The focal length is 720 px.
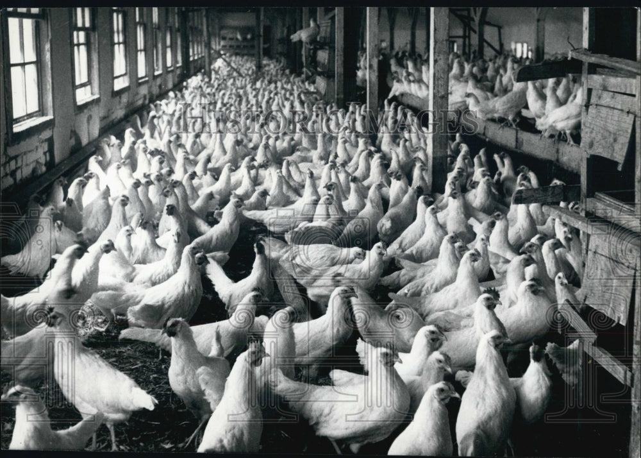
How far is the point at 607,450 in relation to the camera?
3.51 m

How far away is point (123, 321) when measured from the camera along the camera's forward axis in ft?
13.9

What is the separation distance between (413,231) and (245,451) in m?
2.31

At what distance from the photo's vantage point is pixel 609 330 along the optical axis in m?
3.72

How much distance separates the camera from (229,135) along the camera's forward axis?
283 inches

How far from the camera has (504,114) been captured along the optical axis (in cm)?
807

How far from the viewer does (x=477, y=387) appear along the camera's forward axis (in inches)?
134

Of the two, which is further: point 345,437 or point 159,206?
point 159,206

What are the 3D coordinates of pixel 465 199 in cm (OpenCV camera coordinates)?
(112, -23, 562)

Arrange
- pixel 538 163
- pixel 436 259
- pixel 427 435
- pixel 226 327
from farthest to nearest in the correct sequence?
pixel 538 163, pixel 436 259, pixel 226 327, pixel 427 435

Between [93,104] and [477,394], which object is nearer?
[477,394]

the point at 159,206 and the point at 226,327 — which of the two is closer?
the point at 226,327

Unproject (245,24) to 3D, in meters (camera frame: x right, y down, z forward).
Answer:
(-0.91, -2.47, 8.77)

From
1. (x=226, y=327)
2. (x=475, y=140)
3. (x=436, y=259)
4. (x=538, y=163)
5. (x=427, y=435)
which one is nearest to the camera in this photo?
(x=427, y=435)

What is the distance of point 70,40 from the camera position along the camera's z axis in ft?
22.0

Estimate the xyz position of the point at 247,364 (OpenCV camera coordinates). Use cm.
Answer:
(-35, 64, 346)

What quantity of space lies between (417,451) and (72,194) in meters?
3.37

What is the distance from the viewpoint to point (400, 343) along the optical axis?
3.96 m

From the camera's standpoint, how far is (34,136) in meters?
5.73

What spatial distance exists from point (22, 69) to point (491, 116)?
500cm

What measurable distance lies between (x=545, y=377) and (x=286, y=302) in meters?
1.58

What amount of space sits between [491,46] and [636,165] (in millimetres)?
13163

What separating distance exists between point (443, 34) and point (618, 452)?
354 cm
